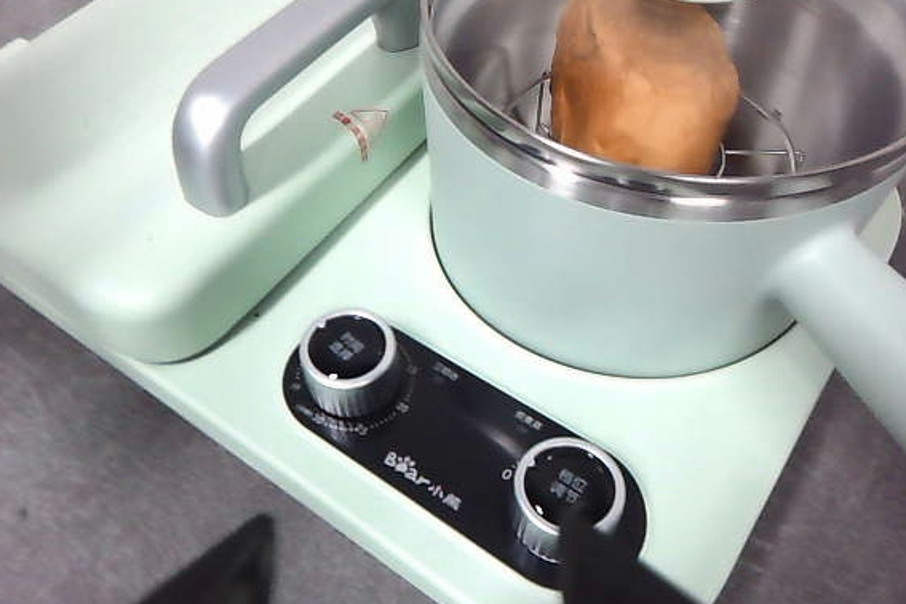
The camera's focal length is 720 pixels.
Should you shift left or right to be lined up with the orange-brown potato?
right
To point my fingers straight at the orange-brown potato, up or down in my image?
up
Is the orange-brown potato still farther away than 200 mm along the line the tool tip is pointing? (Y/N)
N
